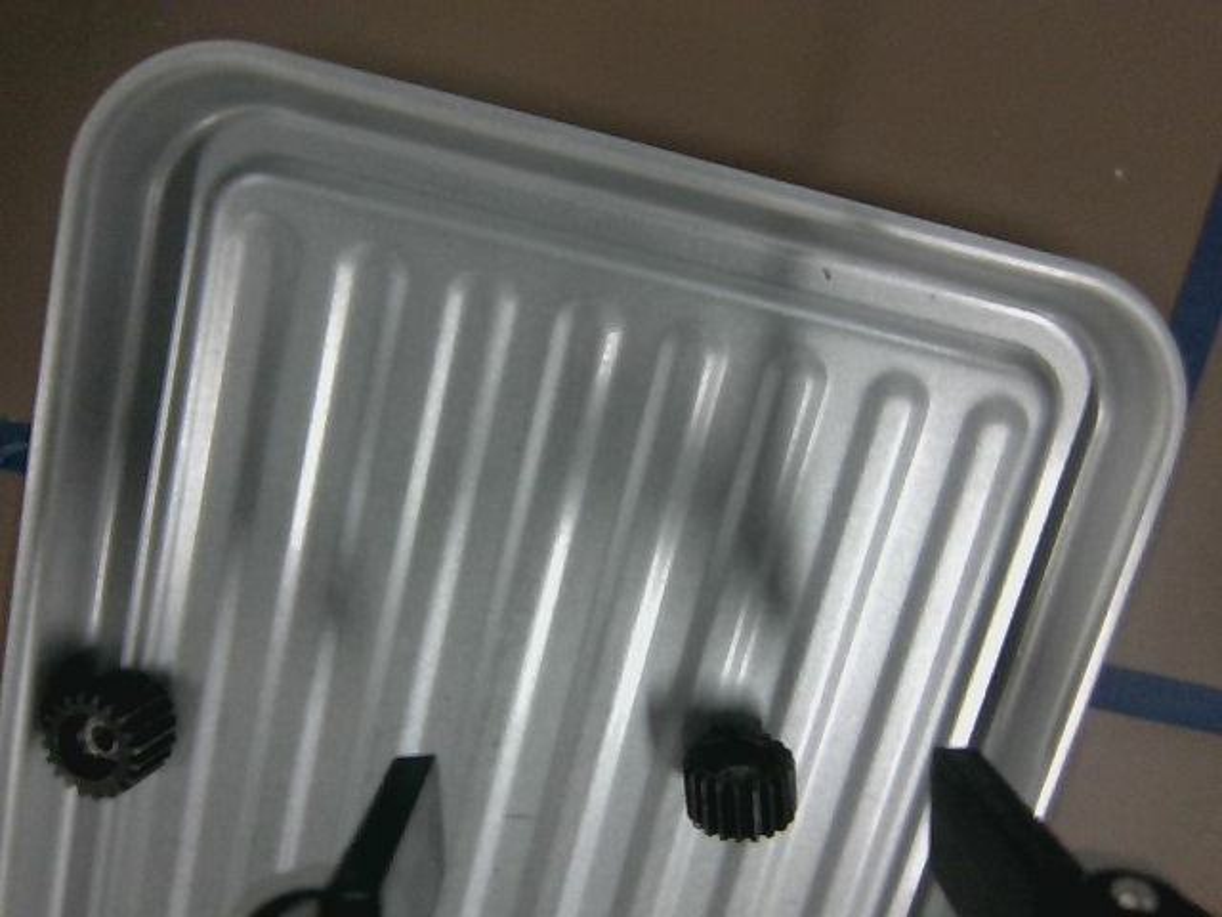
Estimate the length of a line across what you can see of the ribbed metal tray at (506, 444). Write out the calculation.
Actual span ≈ 20.2 cm
Edges: (34, 467), (1117, 603)
Span in pixels = √((1117 − 34)² + (603 − 467)²) = 1092 px
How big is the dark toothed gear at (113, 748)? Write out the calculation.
Actual span ≈ 2.2 cm
Edges: (98, 676), (123, 792)
Span in pixels = √((123 − 98)² + (792 − 676)²) = 119 px
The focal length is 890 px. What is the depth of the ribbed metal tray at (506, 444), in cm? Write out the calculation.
Depth = focal length × actual span / span in pixels = 890 × 20.2 / 1092 = 16.5 cm
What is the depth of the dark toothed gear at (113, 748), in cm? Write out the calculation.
Depth = focal length × actual span / span in pixels = 890 × 2.2 / 119 = 16.5 cm
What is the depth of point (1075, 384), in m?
0.170
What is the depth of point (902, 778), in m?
0.185
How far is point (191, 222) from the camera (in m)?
0.159
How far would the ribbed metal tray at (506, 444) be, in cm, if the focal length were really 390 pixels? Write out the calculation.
Depth = focal length × actual span / span in pixels = 390 × 20.2 / 1092 = 7.2 cm
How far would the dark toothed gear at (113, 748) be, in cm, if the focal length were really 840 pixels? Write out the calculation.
Depth = focal length × actual span / span in pixels = 840 × 2.2 / 119 = 15.5 cm
